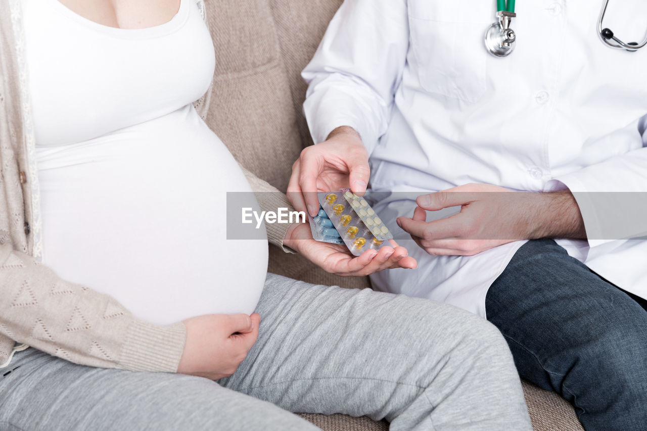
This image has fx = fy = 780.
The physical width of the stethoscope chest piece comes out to 4.0 centimetres.
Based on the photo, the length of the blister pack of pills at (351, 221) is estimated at 9.8 centimetres.
